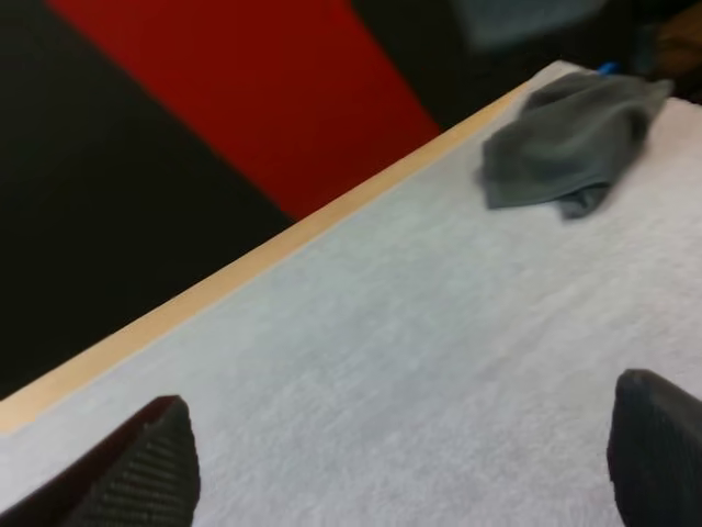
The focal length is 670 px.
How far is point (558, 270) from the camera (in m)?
0.553
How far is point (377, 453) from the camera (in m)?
0.472
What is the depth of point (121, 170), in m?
0.687
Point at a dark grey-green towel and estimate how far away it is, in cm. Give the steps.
Location: (578, 132)
Edge pixels: (495, 134), (639, 152)
Size in the image = sqrt((639 - 495)^2 + (152 - 134)^2) = 145 px
True size ≈ 13.3 cm
Distance from the camera = focal length * true size / size in the image = 670 * 13.3 / 145 = 61.5 cm
